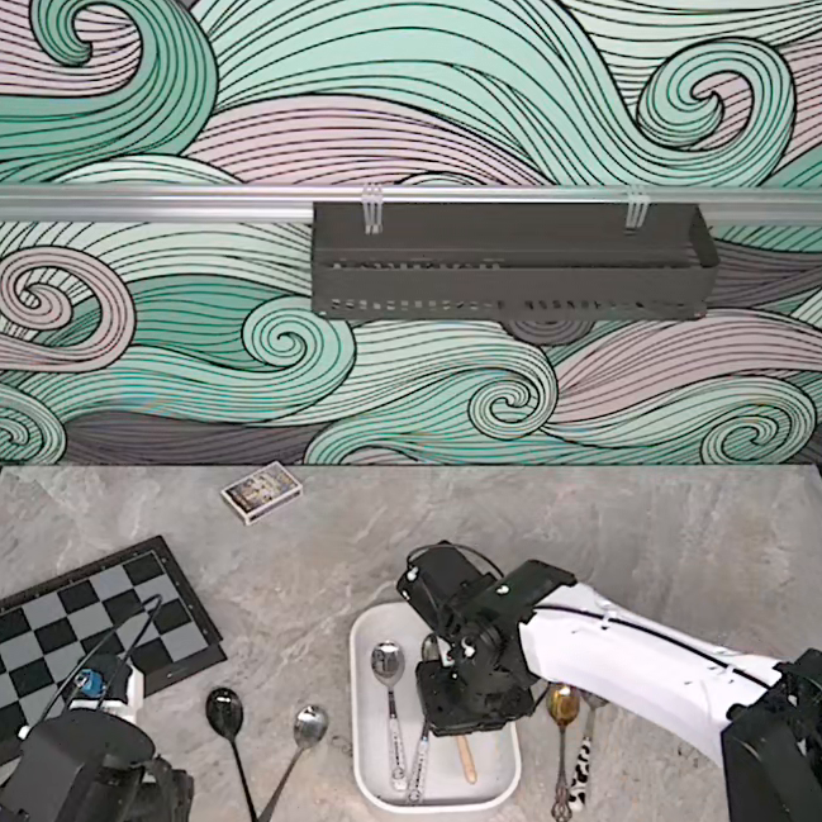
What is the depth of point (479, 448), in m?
1.257
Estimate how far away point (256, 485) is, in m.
1.204
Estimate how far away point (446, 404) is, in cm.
121.1
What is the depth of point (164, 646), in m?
1.015
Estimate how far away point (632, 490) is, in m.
1.223
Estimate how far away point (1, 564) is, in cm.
114.1
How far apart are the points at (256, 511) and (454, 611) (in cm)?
48.9
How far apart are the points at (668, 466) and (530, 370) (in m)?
0.256
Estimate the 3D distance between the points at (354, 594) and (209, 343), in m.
0.357
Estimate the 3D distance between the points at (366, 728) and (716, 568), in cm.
49.0
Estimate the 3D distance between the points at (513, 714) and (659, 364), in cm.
55.1
